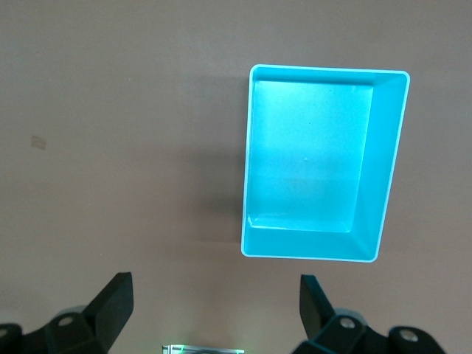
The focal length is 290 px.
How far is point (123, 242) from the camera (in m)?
0.61
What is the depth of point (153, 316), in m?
0.66
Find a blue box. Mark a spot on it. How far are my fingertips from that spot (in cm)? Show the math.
Where the fingertips would meet: pixel (219, 282), depth: about 16.4 cm
Blue box: pixel (318, 164), depth: about 56.4 cm
Forward = object depth - fingertip depth = 56.4 - 16.4 = 40.0 cm
Right of the fingertips: about 17.1 cm
Down from the fingertips: about -8.8 cm
Straight-line distance = sqrt(forward^2 + right^2 + down^2) = sqrt(40.0^2 + 17.1^2 + (-8.8)^2) = 44.4 cm
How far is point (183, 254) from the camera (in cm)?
61.6
